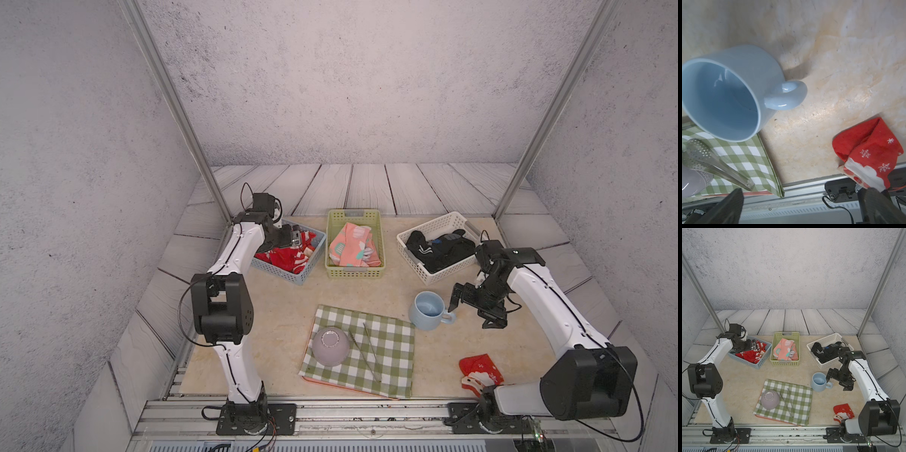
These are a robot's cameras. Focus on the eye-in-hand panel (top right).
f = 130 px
the lone red sock near (869, 150) left/right from fingers (metres):
right: 0.11
forward distance from the fingertips along the approach axis to the lone red sock near (869, 150) (metres):
0.10
